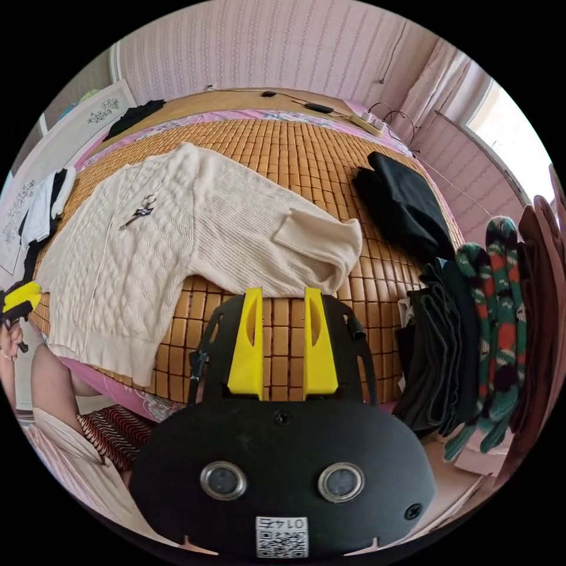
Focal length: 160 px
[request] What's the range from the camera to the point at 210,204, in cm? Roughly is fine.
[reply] 29 cm.
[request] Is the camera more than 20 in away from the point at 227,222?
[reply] No.
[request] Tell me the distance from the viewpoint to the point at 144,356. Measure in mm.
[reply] 188 mm.
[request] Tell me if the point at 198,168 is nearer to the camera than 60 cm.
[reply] Yes.
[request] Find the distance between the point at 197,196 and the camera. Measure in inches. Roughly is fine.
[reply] 11 in.
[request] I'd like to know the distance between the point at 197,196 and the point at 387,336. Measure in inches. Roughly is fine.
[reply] 18 in.
